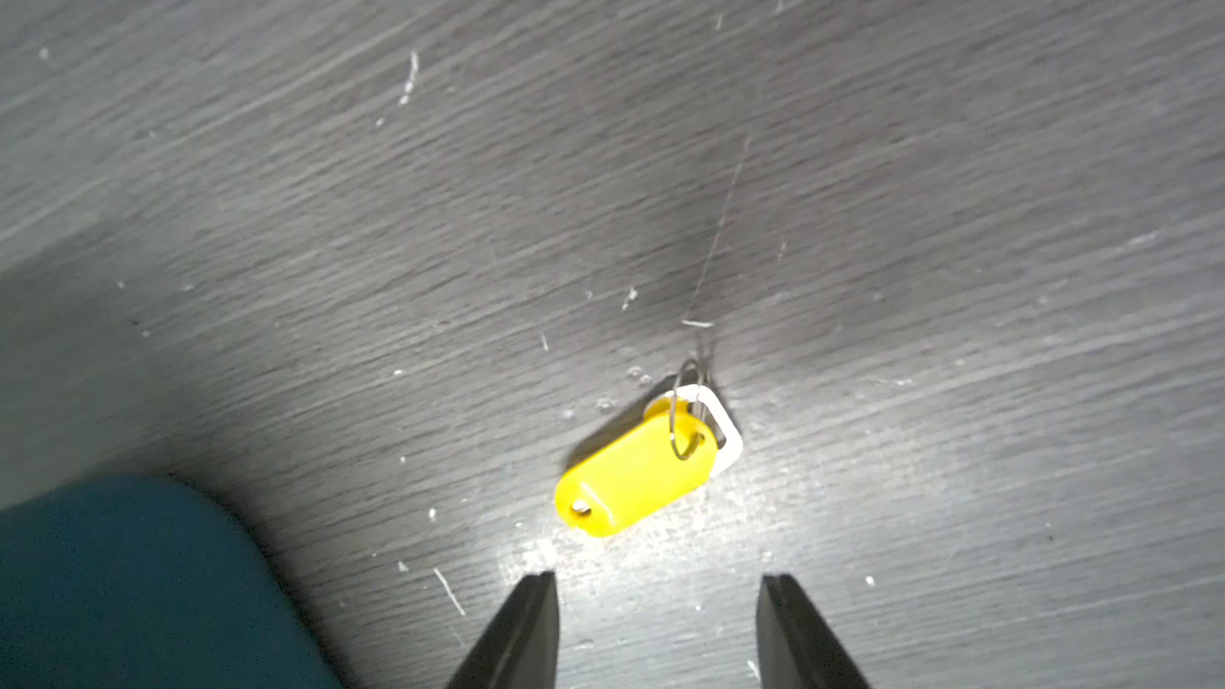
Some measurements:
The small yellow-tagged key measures 2.1 cm across.
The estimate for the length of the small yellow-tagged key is 5.2 cm.
